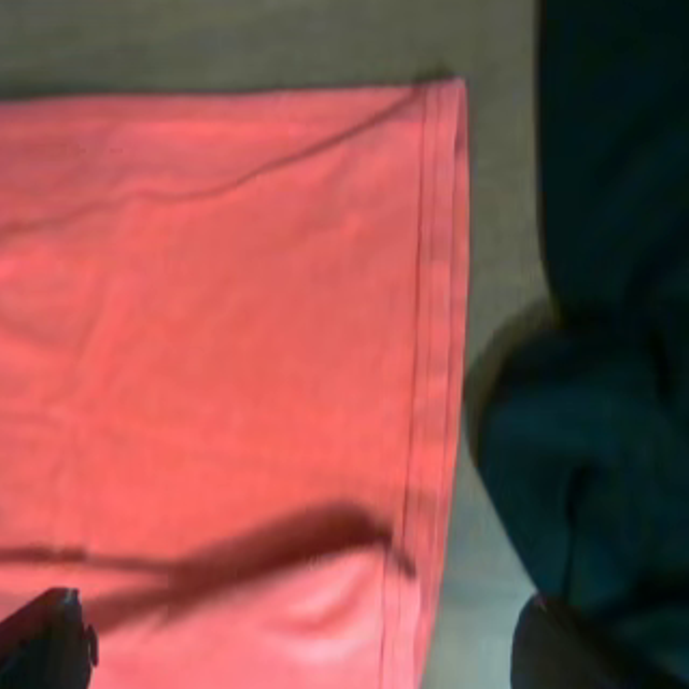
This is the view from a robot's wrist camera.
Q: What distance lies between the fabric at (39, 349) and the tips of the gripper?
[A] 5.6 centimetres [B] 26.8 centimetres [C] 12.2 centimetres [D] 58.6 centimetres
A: B
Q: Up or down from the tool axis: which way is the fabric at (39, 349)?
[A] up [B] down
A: B
